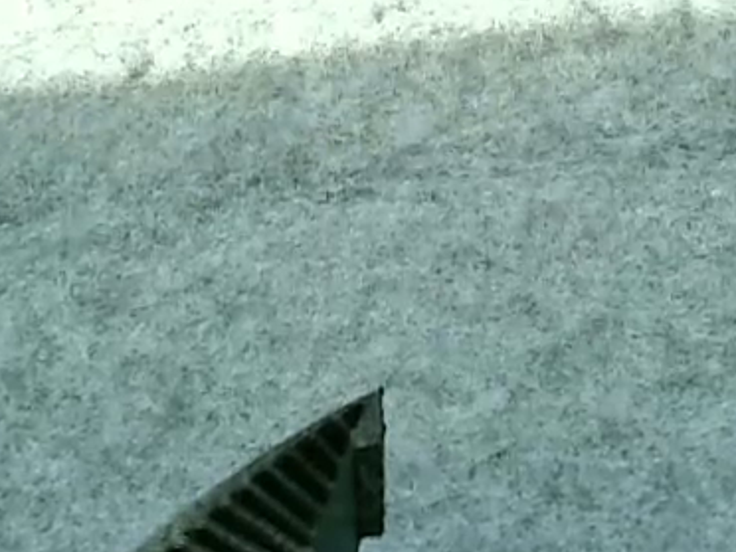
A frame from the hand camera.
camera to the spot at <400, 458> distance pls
about 17.2 centimetres
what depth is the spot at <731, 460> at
about 15.9 centimetres
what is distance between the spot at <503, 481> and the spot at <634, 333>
about 3.9 centimetres
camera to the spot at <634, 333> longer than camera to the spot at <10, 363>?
no
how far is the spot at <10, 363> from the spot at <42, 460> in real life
about 2.4 centimetres
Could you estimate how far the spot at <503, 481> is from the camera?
about 16.6 centimetres
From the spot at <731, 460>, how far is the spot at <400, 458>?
about 6.1 centimetres
